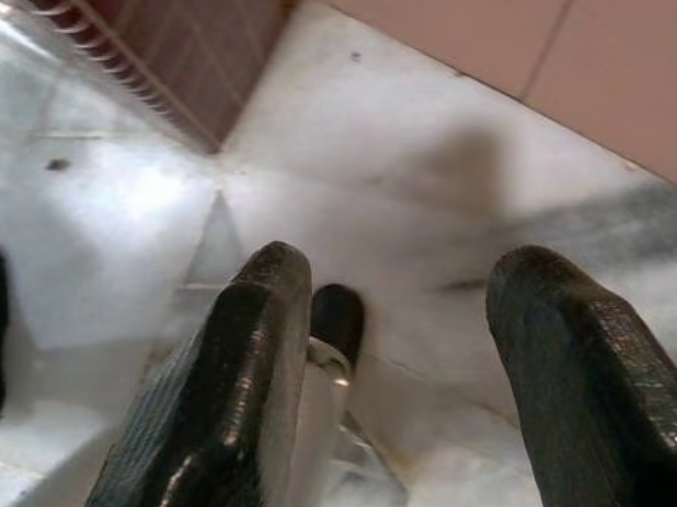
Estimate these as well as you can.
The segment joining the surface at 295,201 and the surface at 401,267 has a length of 14.1 cm.
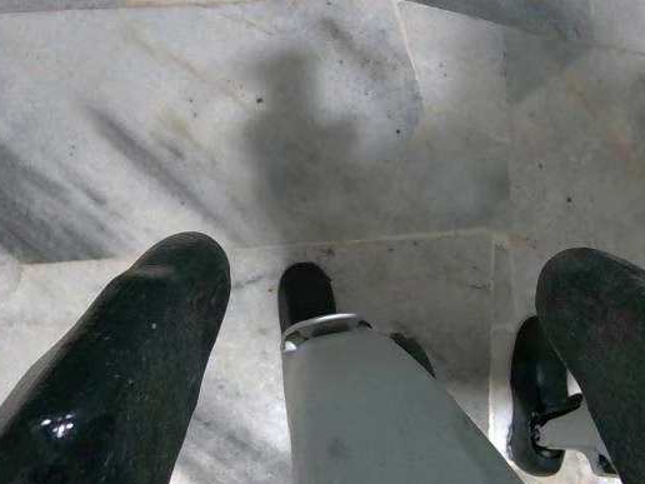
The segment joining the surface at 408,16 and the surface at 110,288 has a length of 66.2 cm.
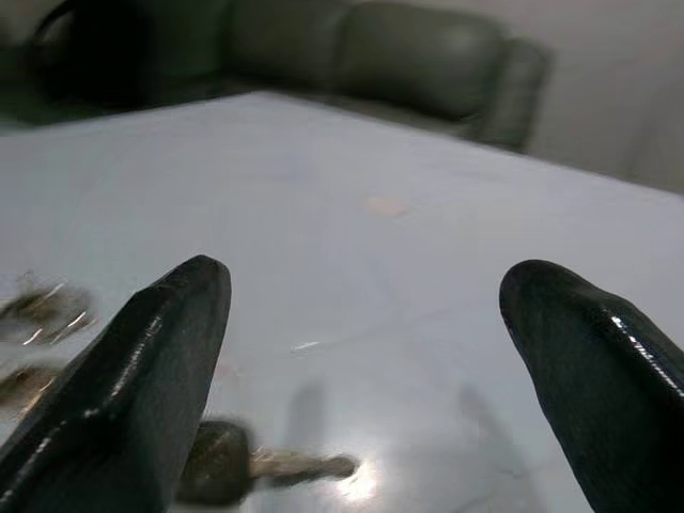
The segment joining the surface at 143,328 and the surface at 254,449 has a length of 14.1 cm.
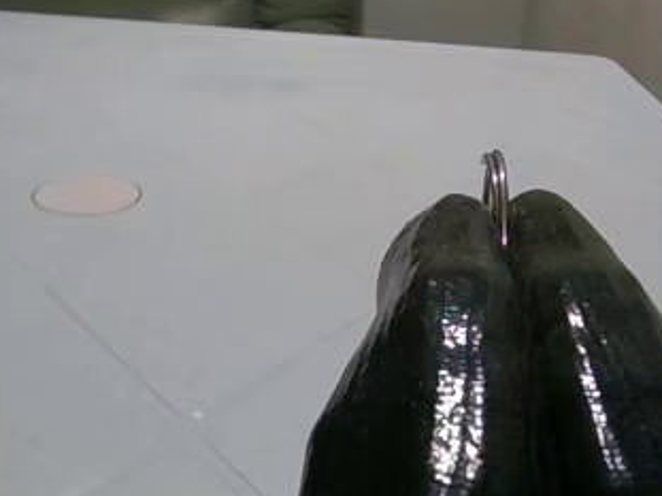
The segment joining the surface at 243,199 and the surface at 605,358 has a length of 37.7 cm.
